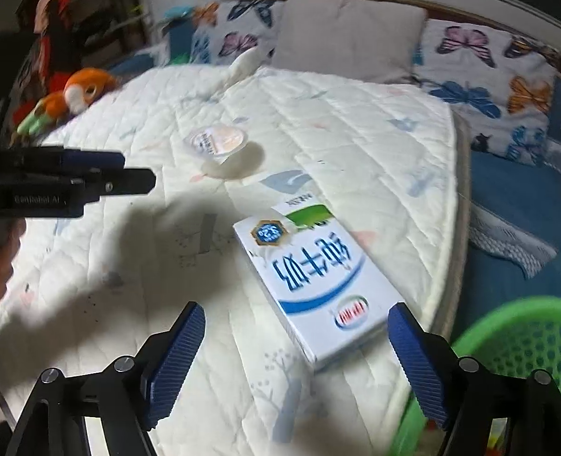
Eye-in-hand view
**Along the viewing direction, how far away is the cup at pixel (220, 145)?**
29.0 centimeters

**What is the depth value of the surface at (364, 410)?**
14.4 centimeters

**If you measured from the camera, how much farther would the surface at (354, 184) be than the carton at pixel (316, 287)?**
11.5 centimeters

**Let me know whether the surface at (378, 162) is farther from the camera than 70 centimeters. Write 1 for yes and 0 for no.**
0

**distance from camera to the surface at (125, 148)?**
37.5 centimeters

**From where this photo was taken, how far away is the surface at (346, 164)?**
29.5 centimeters

